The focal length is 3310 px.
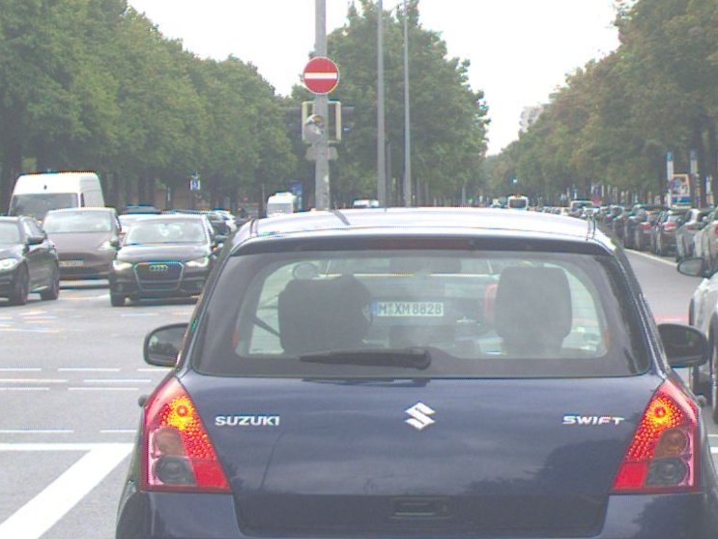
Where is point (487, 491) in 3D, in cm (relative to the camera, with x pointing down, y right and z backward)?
(56, 33, -851)

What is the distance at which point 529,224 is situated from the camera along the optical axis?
31.3ft

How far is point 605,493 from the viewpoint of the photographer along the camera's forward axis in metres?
8.56

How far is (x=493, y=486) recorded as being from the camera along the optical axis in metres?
8.52

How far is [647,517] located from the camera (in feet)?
28.2

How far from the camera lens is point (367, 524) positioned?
851cm

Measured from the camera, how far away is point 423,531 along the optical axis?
8.51 m

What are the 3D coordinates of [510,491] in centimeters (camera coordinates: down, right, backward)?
(56, 39, -852)

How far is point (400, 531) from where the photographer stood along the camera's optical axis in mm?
8526

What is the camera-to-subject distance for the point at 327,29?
53.3 m

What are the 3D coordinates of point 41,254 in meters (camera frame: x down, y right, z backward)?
(-0.23, -5.19, -54.10)

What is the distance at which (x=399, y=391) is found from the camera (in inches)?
336

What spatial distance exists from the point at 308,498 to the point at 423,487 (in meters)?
0.30
